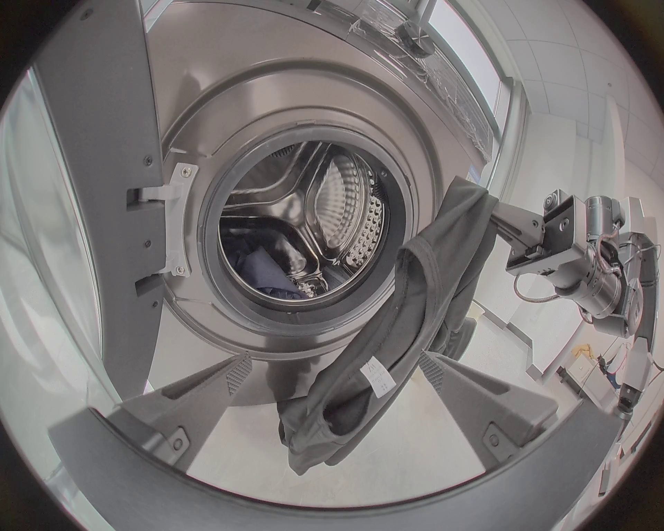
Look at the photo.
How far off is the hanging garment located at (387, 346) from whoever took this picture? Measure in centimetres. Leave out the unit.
14.5
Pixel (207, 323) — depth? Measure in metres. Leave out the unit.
0.229
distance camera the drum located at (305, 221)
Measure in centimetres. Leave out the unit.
49.9
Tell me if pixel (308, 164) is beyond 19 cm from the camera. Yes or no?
Yes.
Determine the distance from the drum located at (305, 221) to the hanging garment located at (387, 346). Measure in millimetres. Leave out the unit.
423
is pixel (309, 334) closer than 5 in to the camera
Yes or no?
No.
